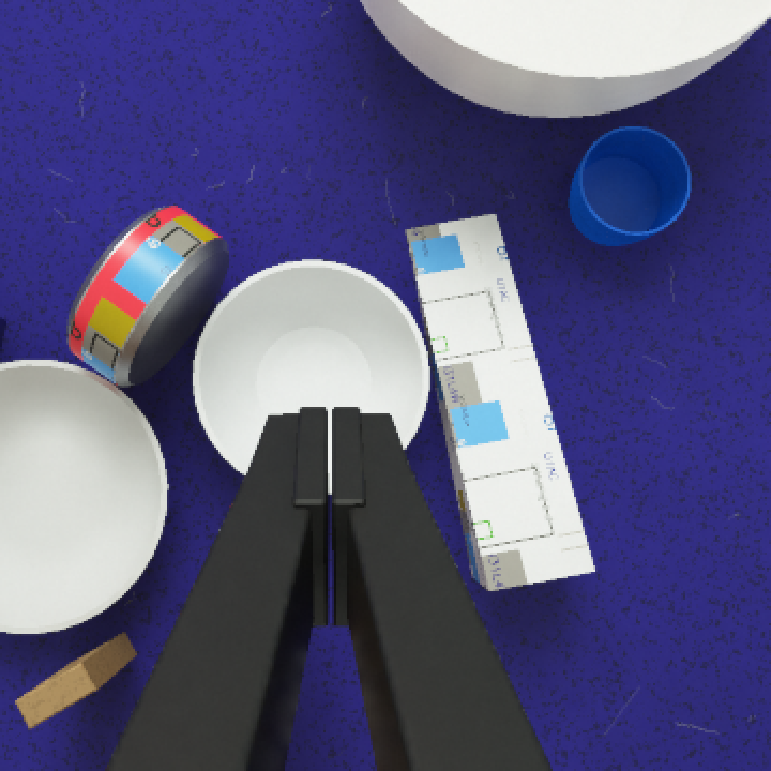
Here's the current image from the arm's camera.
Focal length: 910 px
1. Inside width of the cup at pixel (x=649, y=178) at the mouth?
51 mm
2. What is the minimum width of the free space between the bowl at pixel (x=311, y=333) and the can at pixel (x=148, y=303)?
10 mm
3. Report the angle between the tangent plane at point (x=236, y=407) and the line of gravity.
40°
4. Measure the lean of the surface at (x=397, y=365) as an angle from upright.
36°
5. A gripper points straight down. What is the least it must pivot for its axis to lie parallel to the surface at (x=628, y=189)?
90°
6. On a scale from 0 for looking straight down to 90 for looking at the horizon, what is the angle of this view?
6°
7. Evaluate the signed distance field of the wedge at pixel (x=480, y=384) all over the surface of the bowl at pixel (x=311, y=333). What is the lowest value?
11 mm
